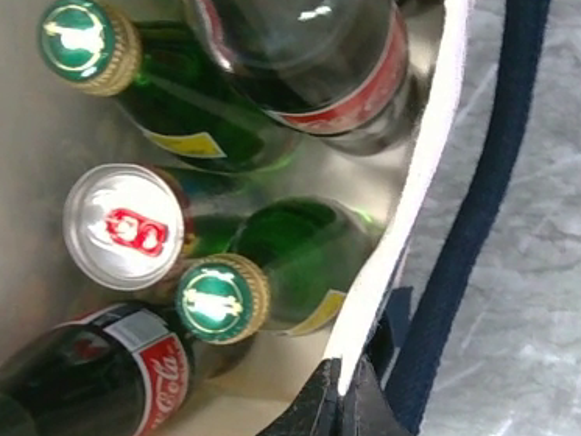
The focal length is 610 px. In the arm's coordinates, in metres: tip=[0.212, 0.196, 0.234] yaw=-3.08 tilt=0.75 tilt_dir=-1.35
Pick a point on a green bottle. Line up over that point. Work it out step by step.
Green bottle: at (295, 257)
Spot straight below the gripper: (415, 279)
Offset right in the image: about -0.041 m
Offset up in the image: about 0.022 m
Image right, in the arm's axes = (cos(yaw), sin(yaw)) = (cos(-3.08), sin(-3.08)) = (-0.998, -0.062)
Image up, in the arm's axes = (-sin(yaw), cos(yaw)) = (0.062, -0.998)
Move = offset right * image right + offset up * image up = -0.041 * (-0.998, -0.062) + 0.022 * (0.062, -0.998) = (0.042, -0.019) m
Goal = tip + move = (0.212, 0.196) + (0.042, -0.019) = (0.254, 0.177) m
Length of the move = sqrt(0.042^2 + (-0.019)^2) = 0.046 m
Lined up already (within 0.02 m)? 0.046 >= 0.02, so no
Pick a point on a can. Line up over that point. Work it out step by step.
Can: at (134, 217)
Spot straight below the gripper: (415, 279)
Offset right in the image: about -0.103 m
Offset up in the image: about 0.038 m
Image right, in the arm's axes = (cos(yaw), sin(yaw)) = (cos(-3.08), sin(-3.08)) = (-0.998, -0.062)
Image up, in the arm's axes = (-sin(yaw), cos(yaw)) = (0.062, -0.998)
Move = offset right * image right + offset up * image up = -0.103 * (-0.998, -0.062) + 0.038 * (0.062, -0.998) = (0.105, -0.032) m
Goal = tip + move = (0.212, 0.196) + (0.105, -0.032) = (0.317, 0.164) m
Length of the move = sqrt(0.105^2 + (-0.032)^2) = 0.110 m
Lined up already (within 0.02 m)? 0.110 >= 0.02, so no
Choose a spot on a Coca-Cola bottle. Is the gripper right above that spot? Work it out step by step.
Coca-Cola bottle: at (295, 14)
Spot straight below the gripper: (415, 279)
Offset right in the image: about -0.016 m
Offset up in the image: about 0.090 m
Image right, in the arm's axes = (cos(yaw), sin(yaw)) = (cos(-3.08), sin(-3.08)) = (-0.998, -0.062)
Image up, in the arm's axes = (-sin(yaw), cos(yaw)) = (0.062, -0.998)
Move = offset right * image right + offset up * image up = -0.016 * (-0.998, -0.062) + 0.090 * (0.062, -0.998) = (0.022, -0.089) m
Goal = tip + move = (0.212, 0.196) + (0.022, -0.089) = (0.234, 0.107) m
Length of the move = sqrt(0.022^2 + (-0.089)^2) = 0.092 m
Lined up (within 0.02 m)? 0.092 >= 0.02, so no
